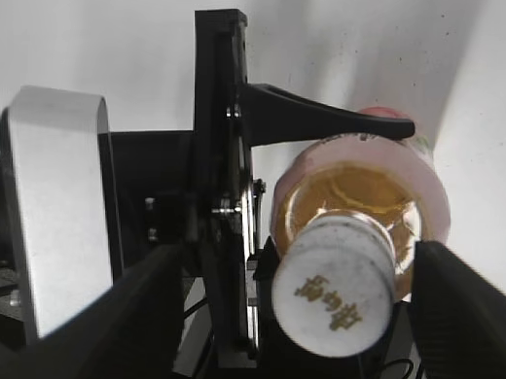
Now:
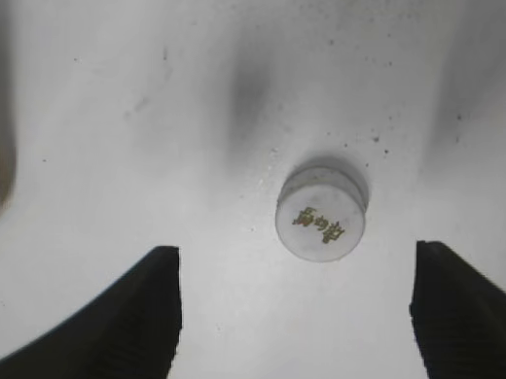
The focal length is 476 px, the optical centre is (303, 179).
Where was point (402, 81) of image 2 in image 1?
out of view
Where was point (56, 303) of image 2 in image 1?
hidden
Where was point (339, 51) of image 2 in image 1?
out of view
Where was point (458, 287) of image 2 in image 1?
on the gripper
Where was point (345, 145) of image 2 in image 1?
out of view
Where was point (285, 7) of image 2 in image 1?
out of view
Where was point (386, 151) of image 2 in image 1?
out of view
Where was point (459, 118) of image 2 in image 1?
out of view
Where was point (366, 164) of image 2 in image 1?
out of view
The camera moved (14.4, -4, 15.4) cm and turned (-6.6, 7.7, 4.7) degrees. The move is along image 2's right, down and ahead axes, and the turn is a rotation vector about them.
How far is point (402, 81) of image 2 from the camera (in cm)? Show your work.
Same point in image 1: out of view, so can't triangulate
Depth ~ 14.6 cm
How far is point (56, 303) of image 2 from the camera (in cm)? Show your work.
Same point in image 1: hidden, so can't triangulate
Depth ~ 20.1 cm
